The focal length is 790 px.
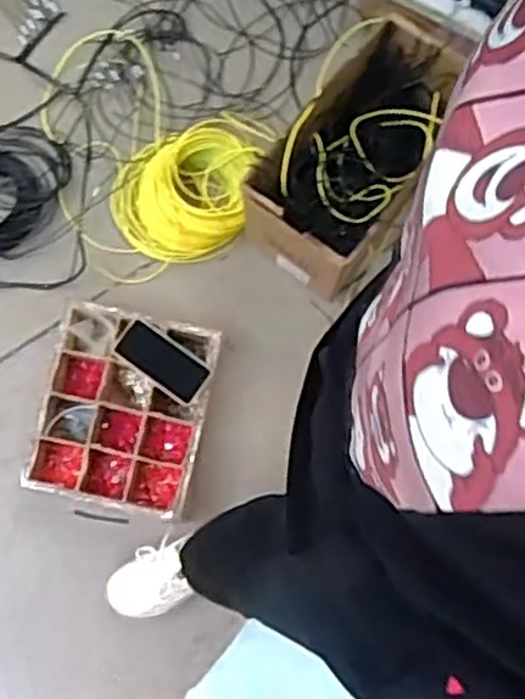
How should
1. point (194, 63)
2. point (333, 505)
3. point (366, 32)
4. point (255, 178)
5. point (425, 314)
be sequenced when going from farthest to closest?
point (194, 63) → point (366, 32) → point (255, 178) → point (333, 505) → point (425, 314)

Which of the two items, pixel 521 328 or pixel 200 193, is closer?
pixel 521 328

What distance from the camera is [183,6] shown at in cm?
153.6

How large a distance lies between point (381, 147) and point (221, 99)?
349 mm

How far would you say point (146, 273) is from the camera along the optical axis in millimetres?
1441

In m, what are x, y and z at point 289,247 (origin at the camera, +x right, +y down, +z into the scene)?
(0.043, -0.168, 1.305)

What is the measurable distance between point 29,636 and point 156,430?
16.05 inches

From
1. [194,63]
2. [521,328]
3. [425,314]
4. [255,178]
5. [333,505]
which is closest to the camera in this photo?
[521,328]

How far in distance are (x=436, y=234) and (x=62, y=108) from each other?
132.9 centimetres

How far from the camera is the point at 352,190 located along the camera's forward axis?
4.304ft

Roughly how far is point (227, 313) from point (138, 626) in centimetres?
56.1

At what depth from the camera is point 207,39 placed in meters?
1.53

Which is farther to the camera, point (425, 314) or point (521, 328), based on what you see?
point (425, 314)

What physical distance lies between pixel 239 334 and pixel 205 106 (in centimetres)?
45.0

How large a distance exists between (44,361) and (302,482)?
3.124 feet

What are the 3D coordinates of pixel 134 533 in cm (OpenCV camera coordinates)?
(-22.1, 31.8, 134.1)

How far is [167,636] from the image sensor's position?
1299 mm

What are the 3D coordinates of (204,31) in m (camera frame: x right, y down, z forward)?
(-0.115, -0.621, 1.530)

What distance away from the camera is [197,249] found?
1.40 metres

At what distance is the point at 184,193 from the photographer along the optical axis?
1403mm

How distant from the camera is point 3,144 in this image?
143.9cm

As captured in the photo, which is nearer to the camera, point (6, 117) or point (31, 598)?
point (31, 598)

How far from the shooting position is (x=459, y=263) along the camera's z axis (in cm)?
24.3
